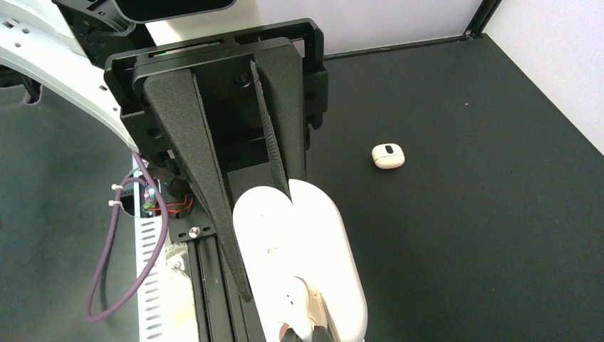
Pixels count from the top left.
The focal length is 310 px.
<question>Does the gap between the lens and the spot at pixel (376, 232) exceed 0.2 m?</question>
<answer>yes</answer>
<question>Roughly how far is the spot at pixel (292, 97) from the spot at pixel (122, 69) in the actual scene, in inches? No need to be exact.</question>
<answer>roughly 3 in</answer>
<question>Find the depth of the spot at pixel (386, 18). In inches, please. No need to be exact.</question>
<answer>roughly 29 in</answer>
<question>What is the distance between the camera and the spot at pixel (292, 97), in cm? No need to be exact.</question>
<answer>roughly 13 cm</answer>
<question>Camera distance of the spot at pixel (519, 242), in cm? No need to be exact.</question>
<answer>roughly 48 cm</answer>
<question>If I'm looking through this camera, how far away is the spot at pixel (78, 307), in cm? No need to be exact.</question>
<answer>roughly 39 cm</answer>
